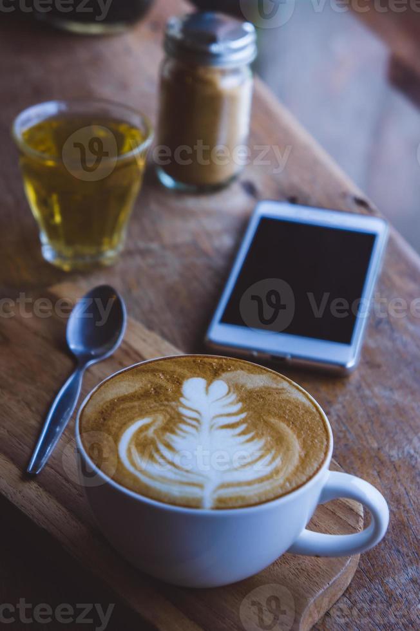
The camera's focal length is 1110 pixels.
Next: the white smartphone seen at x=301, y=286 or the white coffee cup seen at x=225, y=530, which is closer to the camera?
I'd say the white coffee cup.
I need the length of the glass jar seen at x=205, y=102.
Roughly 108 millimetres at its longest.
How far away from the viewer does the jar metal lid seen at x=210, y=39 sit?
654 millimetres.
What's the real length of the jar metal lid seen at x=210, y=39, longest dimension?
It's about 54 millimetres long.
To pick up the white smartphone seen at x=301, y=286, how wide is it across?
85 millimetres
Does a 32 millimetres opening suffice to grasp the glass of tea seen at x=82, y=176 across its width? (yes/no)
No
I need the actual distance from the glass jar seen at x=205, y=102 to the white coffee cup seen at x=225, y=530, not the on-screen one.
It comes to 313 millimetres.
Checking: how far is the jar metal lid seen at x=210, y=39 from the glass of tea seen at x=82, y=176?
Straight line: 124 millimetres.
